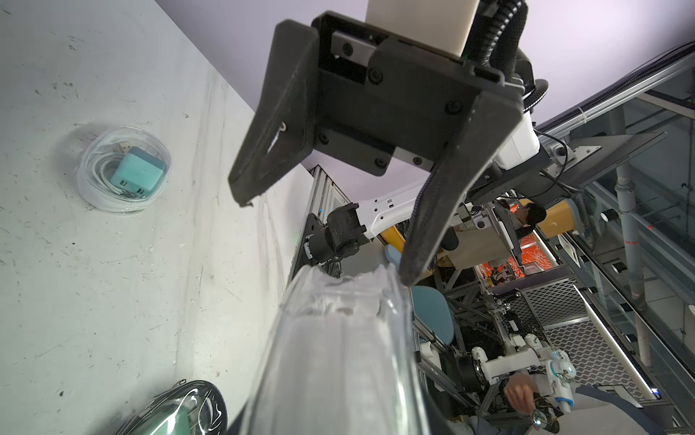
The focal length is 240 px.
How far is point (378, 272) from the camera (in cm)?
8.6
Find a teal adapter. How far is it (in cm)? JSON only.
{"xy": [138, 174], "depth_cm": 29.5}
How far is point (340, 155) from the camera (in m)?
0.164
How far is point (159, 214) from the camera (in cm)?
33.1
